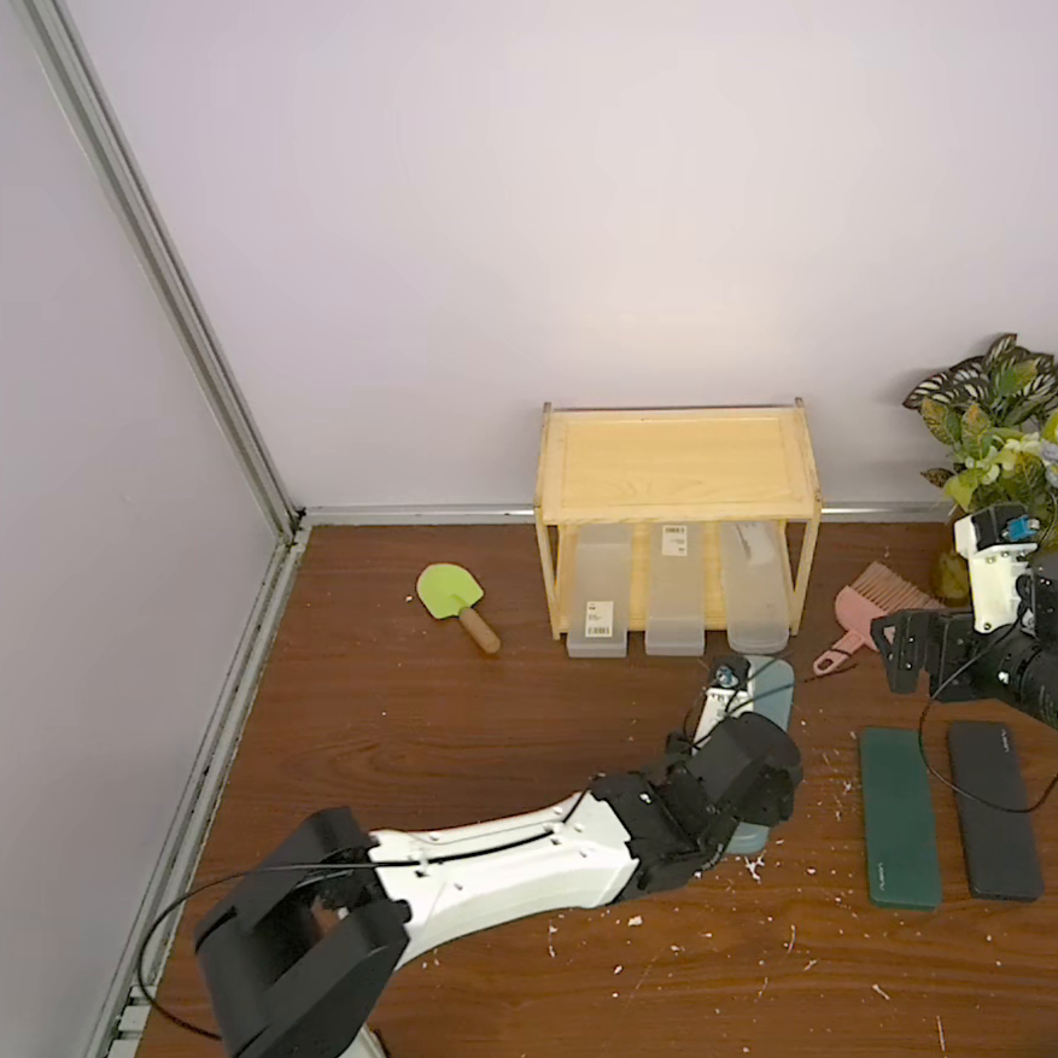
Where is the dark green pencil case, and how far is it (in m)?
(900, 835), 0.903 m
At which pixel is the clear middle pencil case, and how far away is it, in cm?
(674, 555), 113.4 cm
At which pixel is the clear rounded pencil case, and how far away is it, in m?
(754, 556), 1.146 m
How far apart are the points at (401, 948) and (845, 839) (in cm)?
60.1
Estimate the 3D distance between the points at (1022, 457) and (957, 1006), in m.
0.568
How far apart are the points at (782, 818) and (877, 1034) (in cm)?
23.5
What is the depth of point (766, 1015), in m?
0.816
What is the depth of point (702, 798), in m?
0.639
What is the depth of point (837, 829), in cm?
93.7
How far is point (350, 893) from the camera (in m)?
0.484
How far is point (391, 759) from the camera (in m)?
0.996
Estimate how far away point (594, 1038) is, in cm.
81.0
